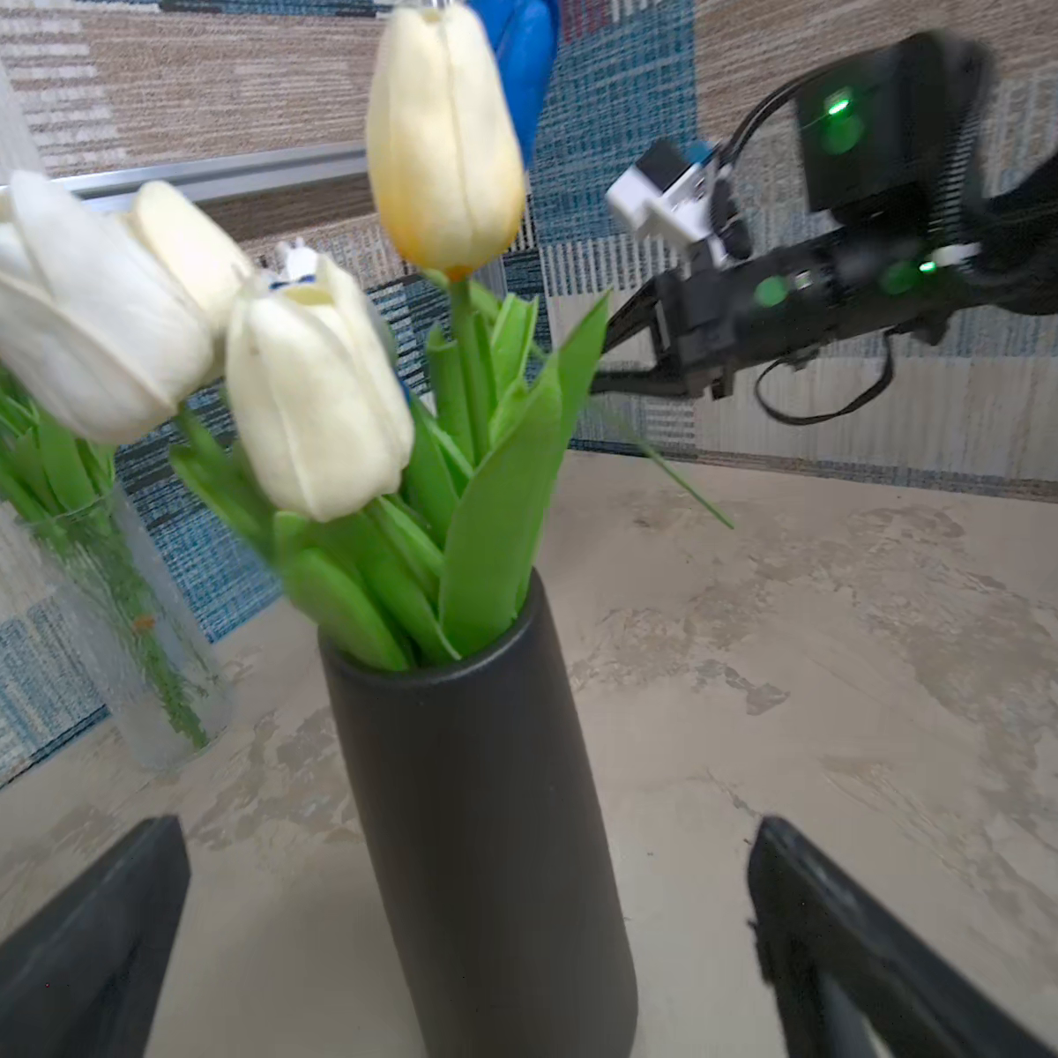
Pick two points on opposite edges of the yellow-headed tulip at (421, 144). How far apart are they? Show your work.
True size ≈ 2.9 cm
Edge pixels: (368, 153), (513, 129)
Apparent size = √((513 - 368)² + (153 - 129)²) = 147 px
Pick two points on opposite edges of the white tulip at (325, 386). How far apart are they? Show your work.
True size ≈ 3.0 cm
Edge pixels: (235, 421), (391, 361)
Apparent size = √((391 - 235)² + (421 - 361)²) = 167 px
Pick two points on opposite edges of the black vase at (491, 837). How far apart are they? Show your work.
True size ≈ 7.6 cm
Edge pixels: (373, 867), (599, 811)
Apparent size = √((599 - 373)² + (867 - 811)²) = 233 px
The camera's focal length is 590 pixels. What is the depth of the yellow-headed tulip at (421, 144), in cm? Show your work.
Distance from the camera = focal length · true size / apparent size = 590 · 2.9 / 147 = 11.6 cm
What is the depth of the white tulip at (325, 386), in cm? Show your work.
Distance from the camera = focal length · true size / apparent size = 590 · 3.0 / 167 = 10.6 cm
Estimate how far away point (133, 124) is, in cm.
51.3
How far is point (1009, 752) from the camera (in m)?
0.326
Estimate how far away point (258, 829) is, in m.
0.392
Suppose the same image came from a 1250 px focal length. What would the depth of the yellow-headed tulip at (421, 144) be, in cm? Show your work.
Distance from the camera = focal length · true size / apparent size = 1250 · 2.9 / 147 = 24.7 cm
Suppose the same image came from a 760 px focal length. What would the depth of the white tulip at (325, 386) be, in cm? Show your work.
Distance from the camera = focal length · true size / apparent size = 760 · 3.0 / 167 = 13.7 cm
